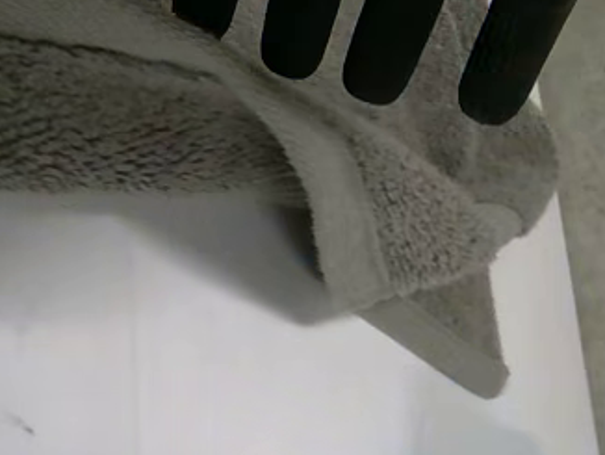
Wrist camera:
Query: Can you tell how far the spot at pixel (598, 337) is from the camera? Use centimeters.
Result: 64.0 cm.
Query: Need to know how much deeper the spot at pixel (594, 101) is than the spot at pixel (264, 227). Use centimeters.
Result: 42.9 cm.
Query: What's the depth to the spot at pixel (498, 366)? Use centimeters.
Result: 40.3 cm.
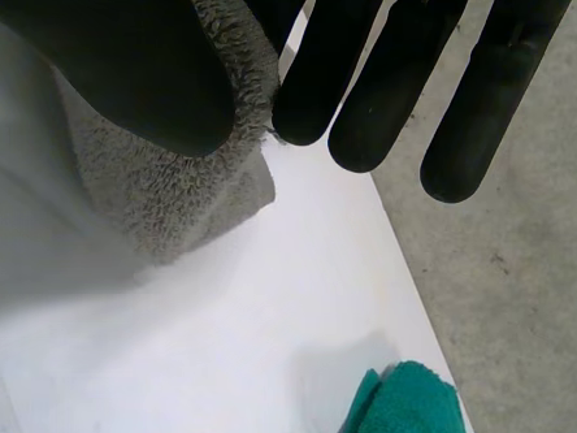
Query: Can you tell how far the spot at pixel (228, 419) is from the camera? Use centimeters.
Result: 25.0 cm.
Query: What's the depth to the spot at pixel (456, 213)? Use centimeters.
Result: 63.0 cm.
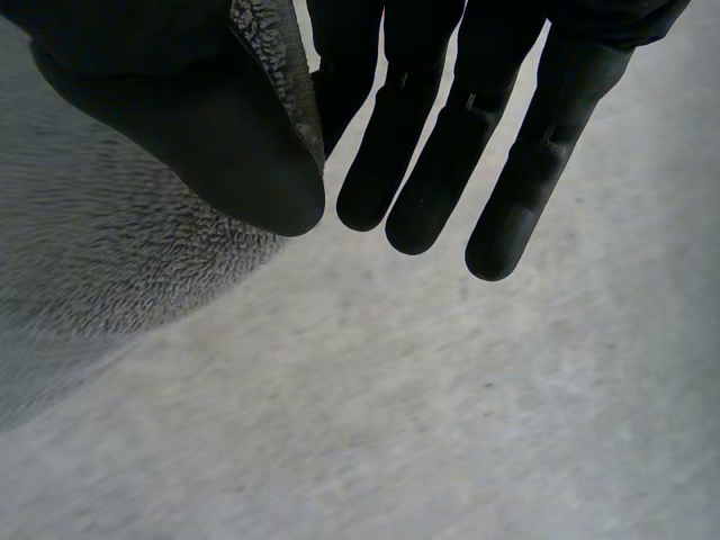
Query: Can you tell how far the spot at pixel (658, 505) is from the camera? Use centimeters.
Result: 97.5 cm.
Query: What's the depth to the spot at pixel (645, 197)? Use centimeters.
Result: 88.1 cm.
